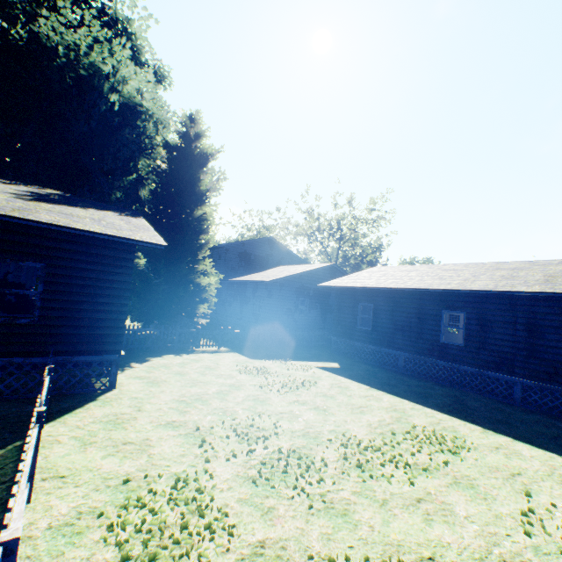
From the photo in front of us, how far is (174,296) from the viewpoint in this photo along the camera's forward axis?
17.3 m

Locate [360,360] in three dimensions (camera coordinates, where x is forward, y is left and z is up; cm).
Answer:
(1739, -492, -492)

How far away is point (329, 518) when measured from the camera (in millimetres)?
4293

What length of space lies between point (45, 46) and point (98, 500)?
83.4 feet

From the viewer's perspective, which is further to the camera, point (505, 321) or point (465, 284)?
point (465, 284)

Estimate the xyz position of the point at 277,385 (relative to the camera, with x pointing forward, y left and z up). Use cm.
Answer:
(1073, 12, -398)

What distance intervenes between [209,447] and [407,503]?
3856mm

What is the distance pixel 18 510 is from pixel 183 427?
4.37 meters

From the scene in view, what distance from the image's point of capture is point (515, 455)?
6992 mm

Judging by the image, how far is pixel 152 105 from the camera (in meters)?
19.7

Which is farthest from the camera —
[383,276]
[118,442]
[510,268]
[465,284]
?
[383,276]

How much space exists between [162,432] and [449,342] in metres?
12.9

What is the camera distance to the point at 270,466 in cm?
546

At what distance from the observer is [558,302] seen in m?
10.6

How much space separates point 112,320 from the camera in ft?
27.8

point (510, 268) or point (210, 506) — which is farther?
point (510, 268)

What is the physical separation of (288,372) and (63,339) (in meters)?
8.45

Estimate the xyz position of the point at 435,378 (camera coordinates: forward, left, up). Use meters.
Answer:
(14.78, -8.15, -5.10)

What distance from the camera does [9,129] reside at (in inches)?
690

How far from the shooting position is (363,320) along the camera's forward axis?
2120cm

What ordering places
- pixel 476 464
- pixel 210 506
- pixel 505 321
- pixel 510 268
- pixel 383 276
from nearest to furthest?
pixel 210 506 < pixel 476 464 < pixel 505 321 < pixel 510 268 < pixel 383 276

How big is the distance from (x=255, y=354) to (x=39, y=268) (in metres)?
12.5

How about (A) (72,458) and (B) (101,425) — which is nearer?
(A) (72,458)
